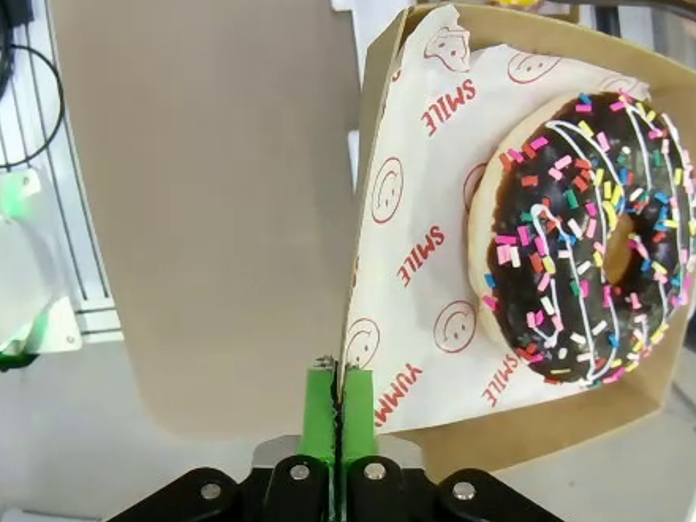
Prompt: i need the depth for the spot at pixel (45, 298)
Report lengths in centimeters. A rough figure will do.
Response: 63

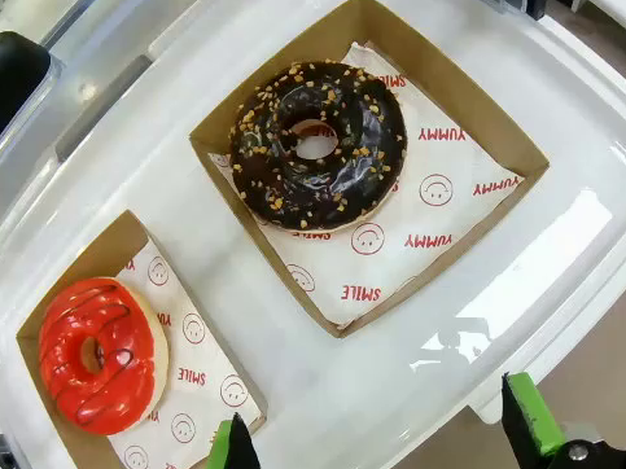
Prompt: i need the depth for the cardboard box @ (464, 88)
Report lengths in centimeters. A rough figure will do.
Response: 22

